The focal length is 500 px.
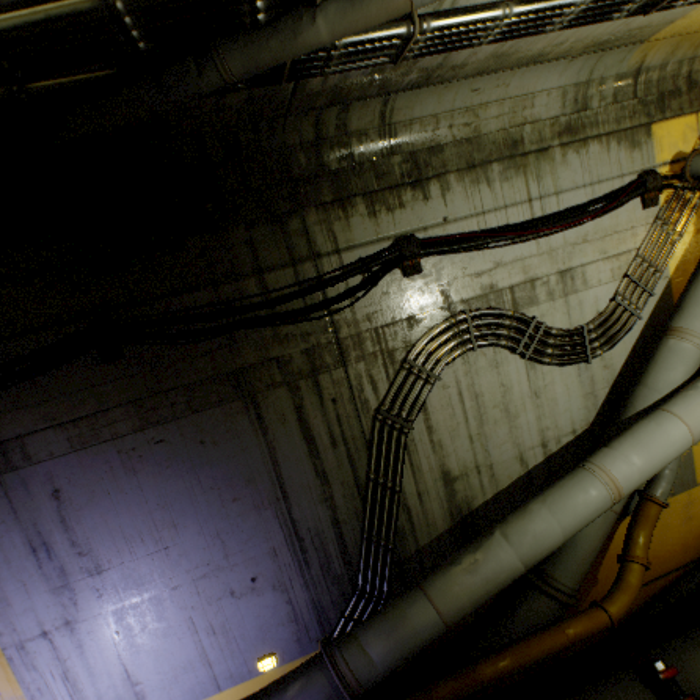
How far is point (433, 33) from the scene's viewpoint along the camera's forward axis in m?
3.48

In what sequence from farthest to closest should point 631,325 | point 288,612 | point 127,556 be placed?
point 631,325
point 288,612
point 127,556

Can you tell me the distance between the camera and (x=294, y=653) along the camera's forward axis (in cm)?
518

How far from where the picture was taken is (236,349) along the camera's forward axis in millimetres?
4893

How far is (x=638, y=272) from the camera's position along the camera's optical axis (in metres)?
5.92

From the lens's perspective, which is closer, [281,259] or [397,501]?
[281,259]

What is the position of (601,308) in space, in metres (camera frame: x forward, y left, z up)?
(5.90, -2.93, 0.46)

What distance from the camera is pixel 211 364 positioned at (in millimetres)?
4839

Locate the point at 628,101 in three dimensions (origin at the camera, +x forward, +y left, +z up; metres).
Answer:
(5.83, -3.06, 2.70)

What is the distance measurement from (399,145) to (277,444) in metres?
3.21

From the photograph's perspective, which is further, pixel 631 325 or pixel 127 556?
pixel 631 325

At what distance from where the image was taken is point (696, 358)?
536 cm

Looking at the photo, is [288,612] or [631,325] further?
[631,325]

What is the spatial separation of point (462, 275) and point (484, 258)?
0.31 metres

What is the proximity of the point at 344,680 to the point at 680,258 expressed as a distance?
5.97 metres

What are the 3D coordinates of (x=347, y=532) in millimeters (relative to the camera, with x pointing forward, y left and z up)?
(5266, 26, -1996)

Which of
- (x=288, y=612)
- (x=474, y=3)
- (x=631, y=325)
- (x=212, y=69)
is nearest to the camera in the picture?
(x=212, y=69)

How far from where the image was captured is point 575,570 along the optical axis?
5.15m

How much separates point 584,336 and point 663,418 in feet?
4.13

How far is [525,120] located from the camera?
5.51m

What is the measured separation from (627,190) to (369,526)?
15.3ft

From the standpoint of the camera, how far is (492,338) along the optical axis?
217 inches

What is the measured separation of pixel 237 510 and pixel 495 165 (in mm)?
4456
